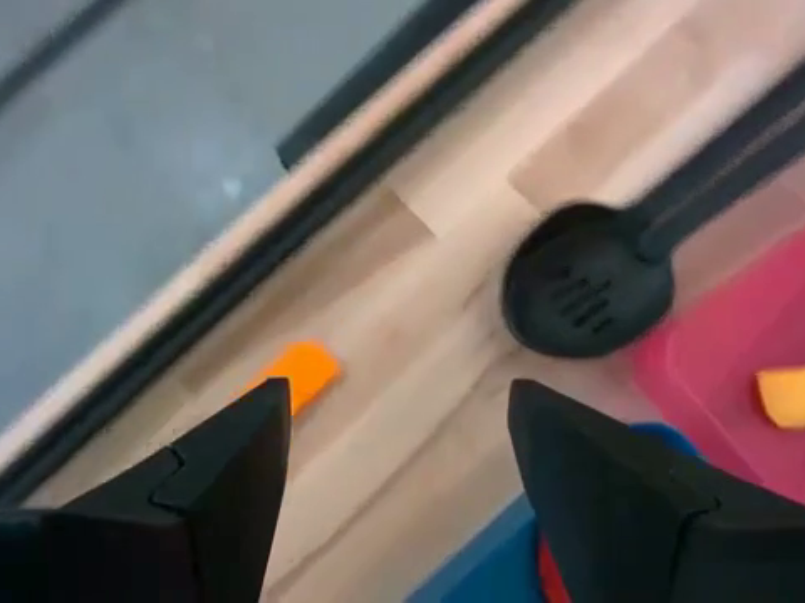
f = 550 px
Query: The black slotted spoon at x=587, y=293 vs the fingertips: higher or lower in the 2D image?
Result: higher
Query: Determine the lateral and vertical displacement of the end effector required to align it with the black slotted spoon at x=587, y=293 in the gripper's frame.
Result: right: 119 mm / down: 40 mm
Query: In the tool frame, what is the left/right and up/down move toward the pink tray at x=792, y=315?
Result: right: 235 mm / down: 52 mm
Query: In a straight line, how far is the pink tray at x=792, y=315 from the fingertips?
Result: 303 mm
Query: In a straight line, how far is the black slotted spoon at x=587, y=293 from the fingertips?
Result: 225 mm
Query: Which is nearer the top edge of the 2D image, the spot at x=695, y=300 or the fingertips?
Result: the spot at x=695, y=300
